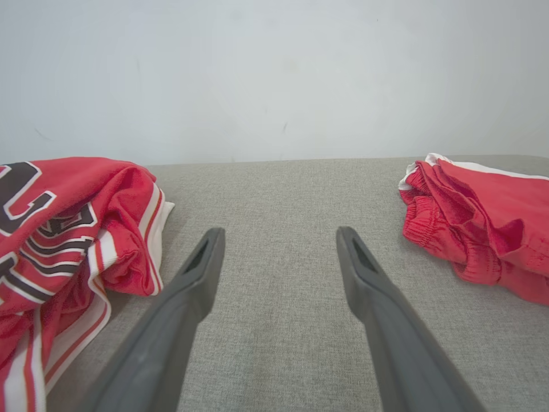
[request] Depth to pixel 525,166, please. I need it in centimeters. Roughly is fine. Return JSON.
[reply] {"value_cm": 35}
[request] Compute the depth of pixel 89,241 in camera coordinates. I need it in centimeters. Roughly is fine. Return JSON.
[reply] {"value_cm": 18}
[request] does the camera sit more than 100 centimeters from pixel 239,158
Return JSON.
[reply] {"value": false}
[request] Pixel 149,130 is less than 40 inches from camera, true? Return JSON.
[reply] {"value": true}
